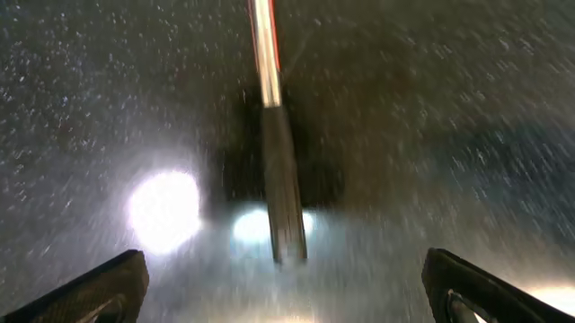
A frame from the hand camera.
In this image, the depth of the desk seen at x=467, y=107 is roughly 6 in.
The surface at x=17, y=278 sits 6 in from the camera.
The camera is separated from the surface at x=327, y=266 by 6 in.
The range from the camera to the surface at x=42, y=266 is 6 in.
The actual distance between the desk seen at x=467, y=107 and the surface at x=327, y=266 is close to 4 in.
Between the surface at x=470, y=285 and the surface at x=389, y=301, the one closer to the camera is the surface at x=470, y=285.
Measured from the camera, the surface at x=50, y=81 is 5 in away.
